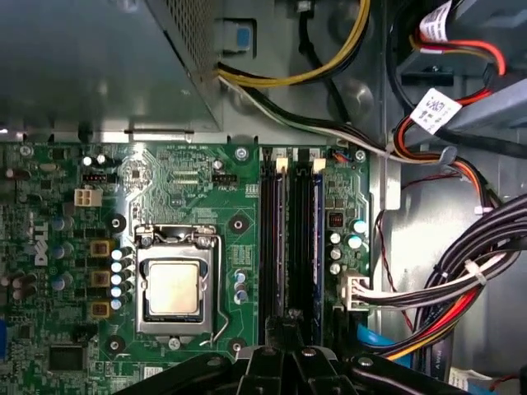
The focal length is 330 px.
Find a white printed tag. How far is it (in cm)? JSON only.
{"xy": [436, 109], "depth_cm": 12.6}
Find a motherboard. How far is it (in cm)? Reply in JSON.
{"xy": [151, 255], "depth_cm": 19.4}
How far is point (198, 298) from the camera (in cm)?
19.4
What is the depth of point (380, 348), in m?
0.158
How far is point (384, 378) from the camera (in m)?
0.087
